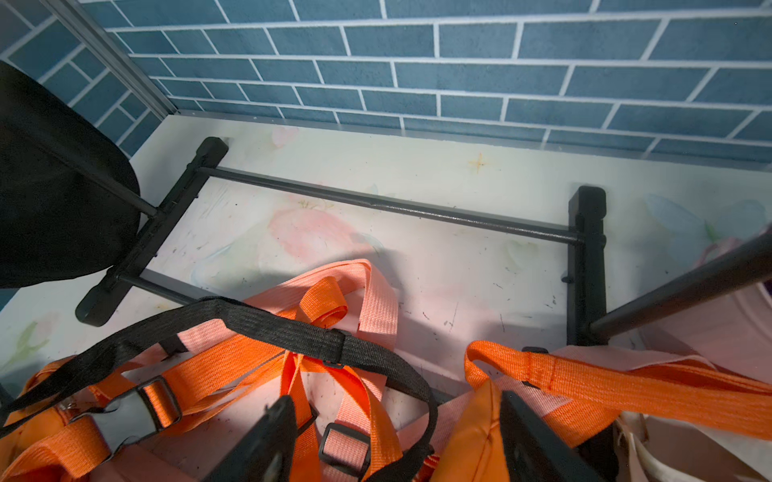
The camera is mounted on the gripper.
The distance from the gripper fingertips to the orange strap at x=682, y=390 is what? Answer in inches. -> It's 9 in.
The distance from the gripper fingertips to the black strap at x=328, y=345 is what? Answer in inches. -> It's 6 in.
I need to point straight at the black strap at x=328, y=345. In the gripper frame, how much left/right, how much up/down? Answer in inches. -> In the end effector's frame, pointing the fingers straight at the black strap at x=328, y=345 calls for a shift of 2 in left and 4 in down.
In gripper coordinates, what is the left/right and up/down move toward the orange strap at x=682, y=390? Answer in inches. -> The gripper should go 8 in right and 3 in down.
